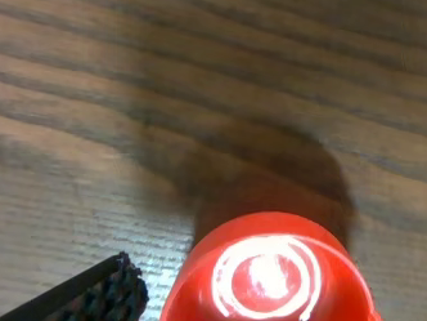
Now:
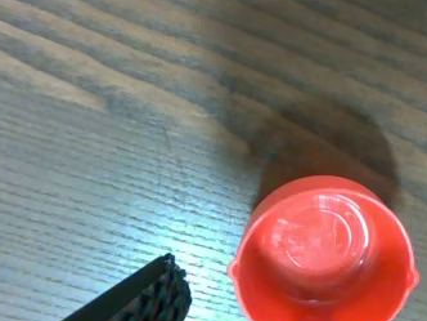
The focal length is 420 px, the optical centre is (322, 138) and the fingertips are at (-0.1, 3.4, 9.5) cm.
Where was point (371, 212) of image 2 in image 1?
[318, 250]
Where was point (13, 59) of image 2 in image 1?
out of view
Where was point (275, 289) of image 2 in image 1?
out of view
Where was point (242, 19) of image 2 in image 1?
[147, 40]
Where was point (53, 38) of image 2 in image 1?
out of view
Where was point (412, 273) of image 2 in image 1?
[372, 317]
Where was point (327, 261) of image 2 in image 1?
[276, 307]
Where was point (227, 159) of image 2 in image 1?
[150, 203]
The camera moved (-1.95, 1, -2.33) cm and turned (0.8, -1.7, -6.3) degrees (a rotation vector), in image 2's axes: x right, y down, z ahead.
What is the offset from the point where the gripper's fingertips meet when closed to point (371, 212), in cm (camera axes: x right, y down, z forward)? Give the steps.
Same point in image 1: (318, 250)
Lens distortion: small
Corrected for the turn = (318, 250) rotated by (-0.8, 1.7, 6.3) degrees = (318, 256)
Disparity in x = 318 − 371 = -53 px
Pixels from centre = 318 − 322 = -4 px
Depth = (focal length × move right − pixels from centre × move ahead) / disparity = (420 × (-1.95) − (-4) × (-2.33)) / (-53) = (-819 − 9.32) / (-53) = -828.32 / (-53) = 15.6 cm
Right of the camera = (x − centre x) × depth / focal length = (371 − 322) × 15.6 / 420 = 1.8 cm
Down from the camera = (y − centre y) × depth / focal length = (212 − 138) × 15.6 / 420 = 2.7 cm
Offset = (right, down, depth) − fingertips = (1.8, 2.7, 15.6) − (-0.1, 3.4, 9.5) = (1.9, -0.7, 6.1) cm
Would closing now pinch that exact spot? no
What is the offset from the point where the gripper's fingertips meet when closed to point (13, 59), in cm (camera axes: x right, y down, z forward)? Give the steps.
Same point in image 1: out of view, so can't triangulate
Estimated depth ≈ 15.9 cm
Right of the camera ≈ -11.9 cm
Down from the camera ≈ -3.0 cm
Offset = (right, down, depth) − fingertips = (-11.9, -3.0, 15.9) − (-0.1, 3.4, 9.5) = (-11.8, -6.4, 6.4) cm
Would closing now pinch that exact spot? no
